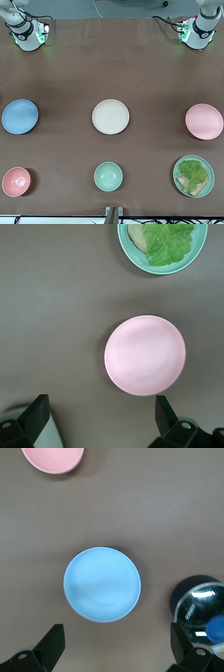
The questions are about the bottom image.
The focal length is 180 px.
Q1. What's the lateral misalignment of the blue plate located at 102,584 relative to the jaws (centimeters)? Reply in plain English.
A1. I need to move sideways to line up with the blue plate located at 102,584, and the move is 5.8 cm to the left.

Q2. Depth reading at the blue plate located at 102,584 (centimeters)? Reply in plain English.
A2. In camera coordinates, the blue plate located at 102,584 has a depth of 48.2 cm.

